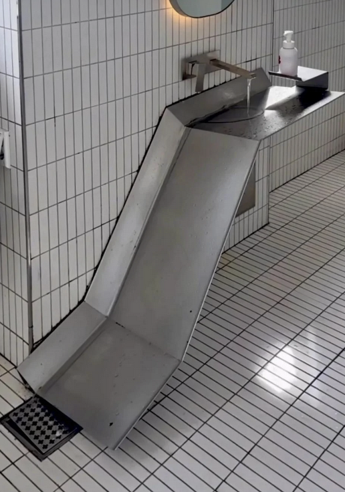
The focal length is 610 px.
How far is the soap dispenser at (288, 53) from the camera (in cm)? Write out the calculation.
Edge pixels: (288, 30), (288, 76)
Actual size ~ 16.8 cm
Apparent size = 76 - 30 = 46 px
Distance = focal length * actual size / apparent size = 610 * 16.8 / 46 = 222.8 cm
